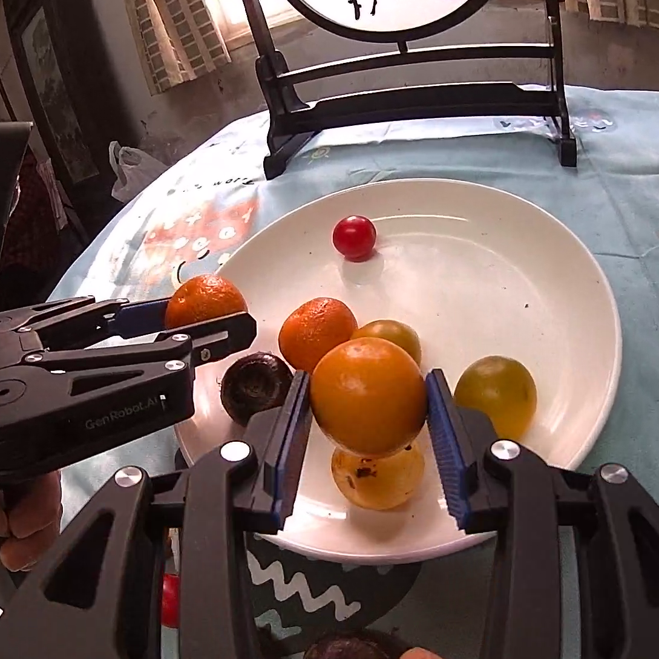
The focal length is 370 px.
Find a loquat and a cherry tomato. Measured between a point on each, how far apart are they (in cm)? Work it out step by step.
Loquat: pixel (377, 477), depth ≈ 12.8 cm
Cherry tomato: pixel (354, 236), depth ≈ 25.8 cm
Difference across the image ≈ 10.8 cm
Depth difference = 25.8 − 12.8 = 13.0 cm
Total distance = √(difference across the image² + depth difference²) = √(10.8² + 13.0²) = 16.9 cm
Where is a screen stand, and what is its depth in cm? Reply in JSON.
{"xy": [412, 103], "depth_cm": 39.6}
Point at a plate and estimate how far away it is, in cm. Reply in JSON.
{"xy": [569, 376], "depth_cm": 16.3}
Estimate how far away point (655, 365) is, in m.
0.16
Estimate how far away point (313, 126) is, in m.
0.45
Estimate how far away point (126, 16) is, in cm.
91.0
